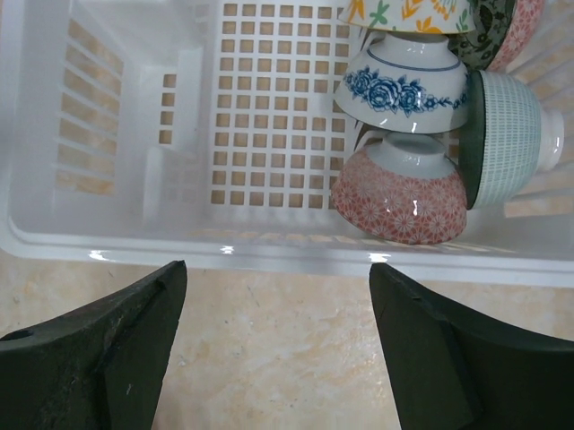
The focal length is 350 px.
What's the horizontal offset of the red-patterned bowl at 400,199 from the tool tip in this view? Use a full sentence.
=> The left/right displacement of the red-patterned bowl at 400,199 relative to the tool tip is 8.7 centimetres to the right.
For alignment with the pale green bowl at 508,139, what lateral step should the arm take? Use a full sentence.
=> The side-to-side move that centers the gripper on the pale green bowl at 508,139 is 15.6 centimetres to the right.
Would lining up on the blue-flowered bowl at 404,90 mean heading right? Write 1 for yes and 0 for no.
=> 1
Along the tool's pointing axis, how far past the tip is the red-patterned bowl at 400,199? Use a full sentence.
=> Only counting the approach direction, the red-patterned bowl at 400,199 is forward of the fingertip plane by 9.4 centimetres.
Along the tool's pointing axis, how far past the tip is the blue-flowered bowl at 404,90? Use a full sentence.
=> To be level with the blue-flowered bowl at 404,90, the gripper must still advance 16.0 centimetres.
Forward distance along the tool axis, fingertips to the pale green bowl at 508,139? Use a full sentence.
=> The gripper's remaining advance to be level with the pale green bowl at 508,139 is 11.4 centimetres.
